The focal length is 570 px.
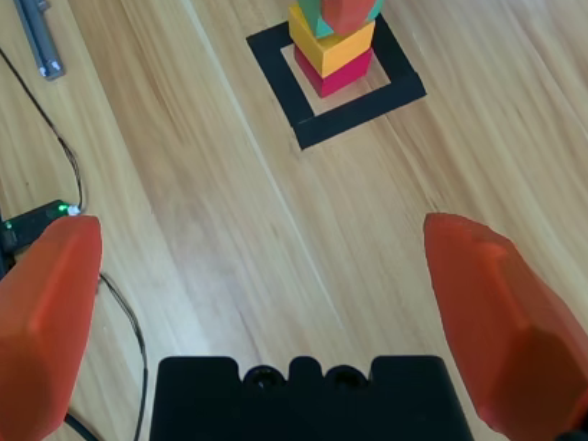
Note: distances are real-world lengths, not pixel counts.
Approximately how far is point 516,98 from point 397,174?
0.105 meters

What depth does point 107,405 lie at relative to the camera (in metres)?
0.388

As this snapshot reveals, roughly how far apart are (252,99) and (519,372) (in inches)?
13.69

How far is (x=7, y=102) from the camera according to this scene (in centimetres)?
42.7

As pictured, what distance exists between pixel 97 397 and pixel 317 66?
0.908ft

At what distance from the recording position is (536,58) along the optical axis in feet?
1.410

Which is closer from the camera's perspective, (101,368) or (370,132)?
(101,368)

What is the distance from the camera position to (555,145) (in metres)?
0.418

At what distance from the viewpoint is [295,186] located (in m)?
0.415

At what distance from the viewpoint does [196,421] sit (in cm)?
7.5

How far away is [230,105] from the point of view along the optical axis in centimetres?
42.6

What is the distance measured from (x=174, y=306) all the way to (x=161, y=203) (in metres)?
0.077

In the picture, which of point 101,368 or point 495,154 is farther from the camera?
point 495,154

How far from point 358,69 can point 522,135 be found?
0.127 meters

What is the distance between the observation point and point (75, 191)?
0.414 metres

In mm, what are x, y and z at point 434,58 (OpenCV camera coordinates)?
(105, -122, 431)

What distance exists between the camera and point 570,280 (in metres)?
0.402

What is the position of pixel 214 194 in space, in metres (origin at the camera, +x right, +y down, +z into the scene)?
(-0.059, -0.019, 0.414)

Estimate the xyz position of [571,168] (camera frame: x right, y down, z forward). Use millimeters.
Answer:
(195, -37, 415)

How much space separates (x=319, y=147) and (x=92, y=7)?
0.719 feet
